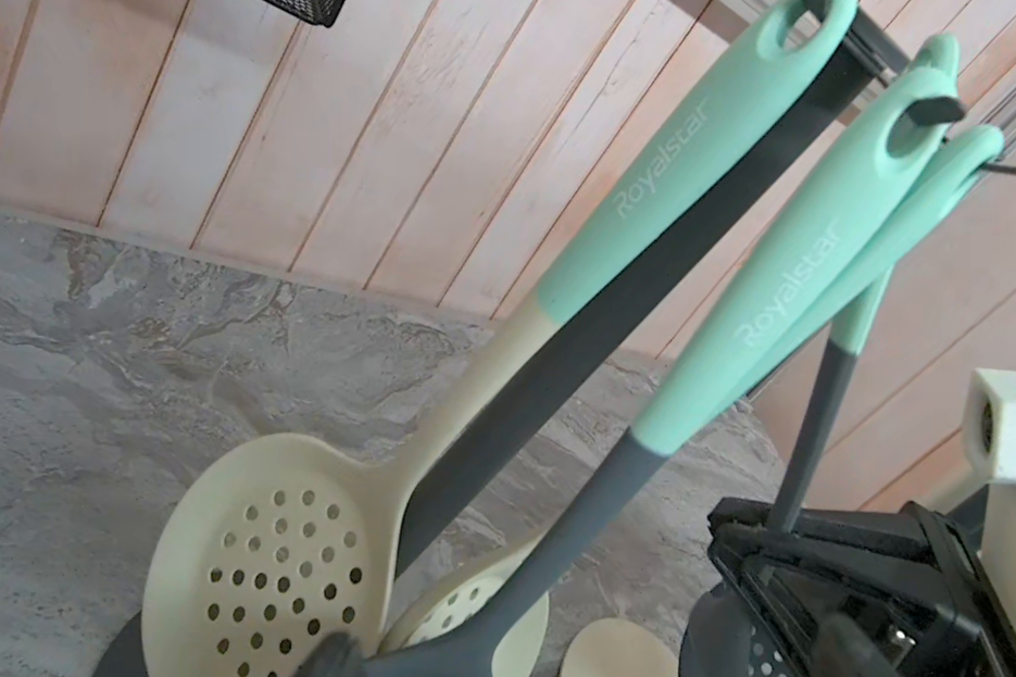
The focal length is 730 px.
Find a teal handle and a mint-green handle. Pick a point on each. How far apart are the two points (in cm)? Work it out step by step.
Teal handle: pixel (744, 92), depth ≈ 16.8 cm
Mint-green handle: pixel (875, 160), depth ≈ 15.8 cm
Offset across the image ≈ 3.0 cm
Depth offset = 16.8 − 15.8 = 1.0 cm
Straight-line distance = √(offset across the image² + depth offset²) = √(3.0² + 1.0²) = 3.2 cm
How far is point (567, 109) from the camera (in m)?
0.62
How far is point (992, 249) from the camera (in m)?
0.82
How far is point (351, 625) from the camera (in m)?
0.27
